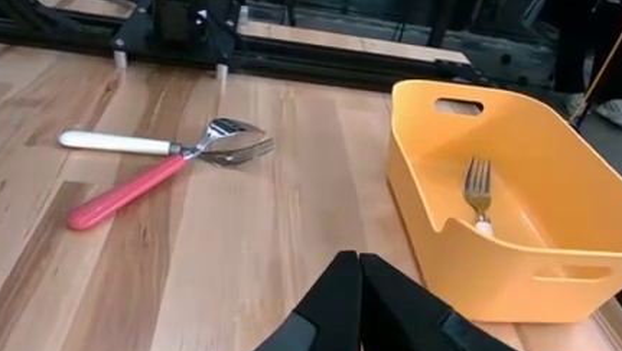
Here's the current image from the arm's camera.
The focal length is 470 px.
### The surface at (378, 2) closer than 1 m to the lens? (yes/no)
No

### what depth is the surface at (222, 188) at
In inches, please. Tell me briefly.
Measured from the camera, the surface at (222, 188) is 14.5 in away.

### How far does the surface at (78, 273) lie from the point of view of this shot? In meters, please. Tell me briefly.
The distance from the camera to the surface at (78, 273) is 0.280 m.

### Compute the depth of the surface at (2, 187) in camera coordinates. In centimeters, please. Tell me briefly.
The distance from the camera to the surface at (2, 187) is 32.8 cm.

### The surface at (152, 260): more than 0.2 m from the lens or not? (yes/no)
Yes

